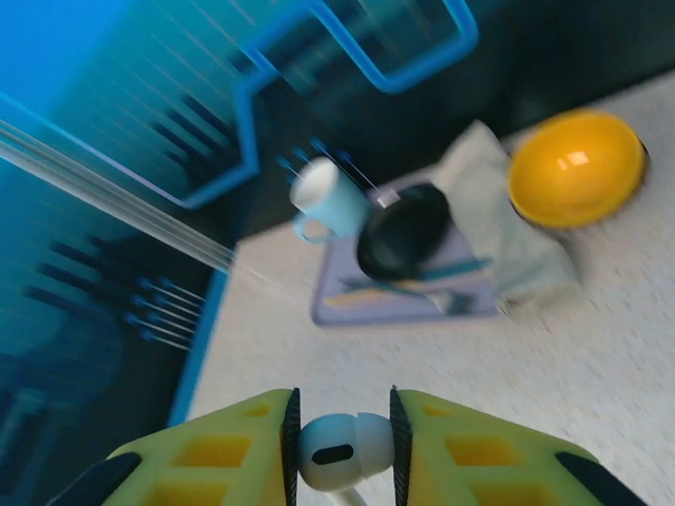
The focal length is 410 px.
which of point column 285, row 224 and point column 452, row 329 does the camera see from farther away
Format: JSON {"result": "point column 285, row 224"}
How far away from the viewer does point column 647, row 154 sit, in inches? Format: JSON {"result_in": 16.0}
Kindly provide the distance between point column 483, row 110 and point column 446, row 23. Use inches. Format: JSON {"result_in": 4.9}
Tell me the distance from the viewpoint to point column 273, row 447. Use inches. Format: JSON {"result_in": 2.6}
